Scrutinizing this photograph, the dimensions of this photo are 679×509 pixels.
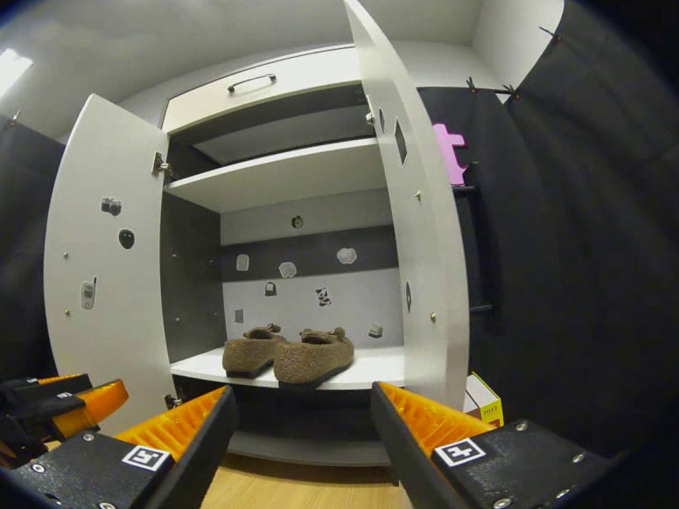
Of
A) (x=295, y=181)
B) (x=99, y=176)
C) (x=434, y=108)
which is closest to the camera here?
(x=99, y=176)

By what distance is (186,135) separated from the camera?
0.545 m

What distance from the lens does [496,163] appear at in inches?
29.56

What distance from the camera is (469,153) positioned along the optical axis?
2.517 ft

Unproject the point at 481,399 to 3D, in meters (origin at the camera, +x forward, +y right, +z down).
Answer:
(0.412, 0.283, 0.305)

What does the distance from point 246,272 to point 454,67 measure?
1.663 metres

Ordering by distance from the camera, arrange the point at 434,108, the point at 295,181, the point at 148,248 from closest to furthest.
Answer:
1. the point at 148,248
2. the point at 295,181
3. the point at 434,108

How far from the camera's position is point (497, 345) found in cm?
66.7

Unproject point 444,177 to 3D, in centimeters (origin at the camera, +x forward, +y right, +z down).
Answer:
(16.1, 6.8, -5.5)

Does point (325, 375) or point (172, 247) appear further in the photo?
point (172, 247)

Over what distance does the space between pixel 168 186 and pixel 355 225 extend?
1.538 feet

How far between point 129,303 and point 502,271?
897 millimetres

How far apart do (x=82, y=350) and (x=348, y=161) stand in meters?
0.619

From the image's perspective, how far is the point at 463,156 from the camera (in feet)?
2.523

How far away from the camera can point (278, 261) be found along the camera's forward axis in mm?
729

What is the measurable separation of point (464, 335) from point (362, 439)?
474 mm

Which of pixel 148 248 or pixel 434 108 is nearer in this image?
pixel 148 248

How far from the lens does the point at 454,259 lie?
0.507ft

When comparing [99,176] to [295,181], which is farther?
[295,181]

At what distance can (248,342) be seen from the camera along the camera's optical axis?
1.467ft

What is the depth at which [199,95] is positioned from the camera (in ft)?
1.688

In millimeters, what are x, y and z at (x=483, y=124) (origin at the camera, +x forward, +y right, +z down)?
(777, 520, -503)

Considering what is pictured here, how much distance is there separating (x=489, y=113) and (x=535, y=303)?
73.7 cm
